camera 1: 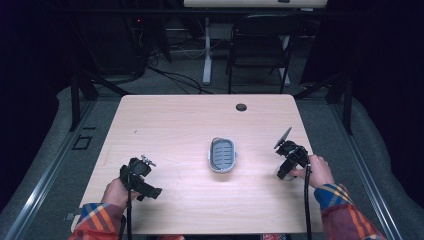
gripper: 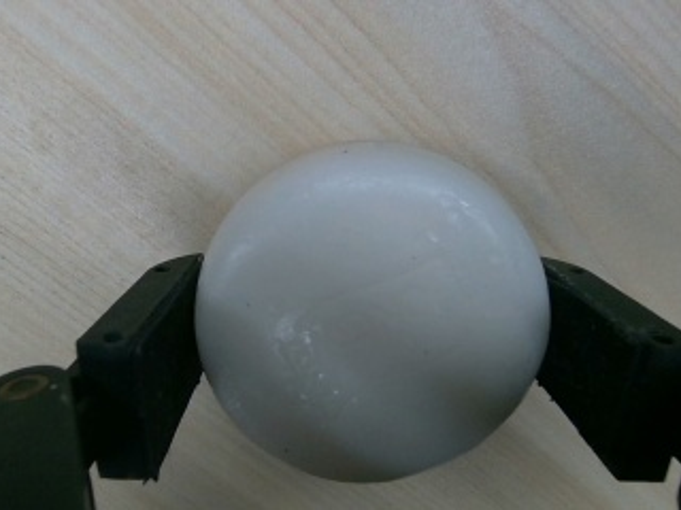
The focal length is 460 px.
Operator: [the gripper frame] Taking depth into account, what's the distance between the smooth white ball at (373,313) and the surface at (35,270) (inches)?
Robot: I'd say 3.5 in.
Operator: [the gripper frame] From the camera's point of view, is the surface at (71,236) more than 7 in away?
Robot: no
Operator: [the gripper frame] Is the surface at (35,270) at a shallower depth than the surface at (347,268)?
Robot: no
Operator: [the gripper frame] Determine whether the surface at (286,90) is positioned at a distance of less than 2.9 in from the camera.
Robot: no
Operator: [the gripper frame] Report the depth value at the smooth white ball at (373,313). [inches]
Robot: Close to 2.8 in.
